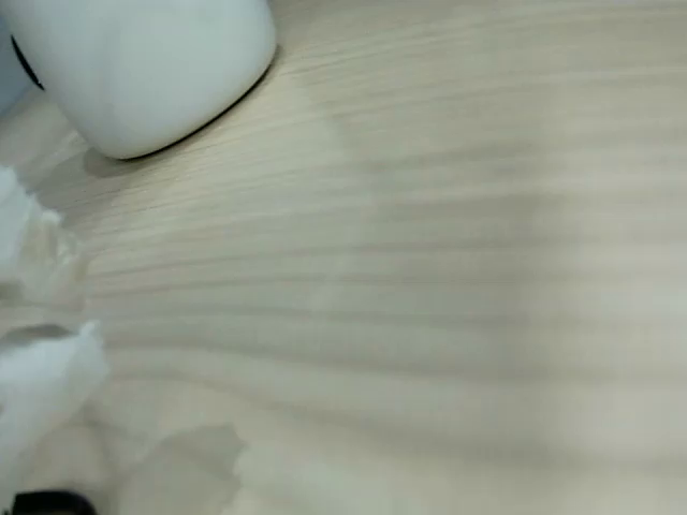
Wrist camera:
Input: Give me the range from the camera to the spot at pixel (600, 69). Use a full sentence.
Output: The spot at pixel (600, 69) is at a depth of 127 millimetres.
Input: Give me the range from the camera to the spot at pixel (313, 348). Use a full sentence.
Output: The spot at pixel (313, 348) is at a depth of 110 millimetres.
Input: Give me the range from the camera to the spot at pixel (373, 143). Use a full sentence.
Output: The spot at pixel (373, 143) is at a depth of 148 millimetres.
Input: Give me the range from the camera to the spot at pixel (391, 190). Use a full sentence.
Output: The spot at pixel (391, 190) is at a depth of 133 millimetres.
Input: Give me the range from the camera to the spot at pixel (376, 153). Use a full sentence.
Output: The spot at pixel (376, 153) is at a depth of 144 millimetres.
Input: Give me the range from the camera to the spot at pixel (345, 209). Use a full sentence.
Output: The spot at pixel (345, 209) is at a depth of 136 millimetres.
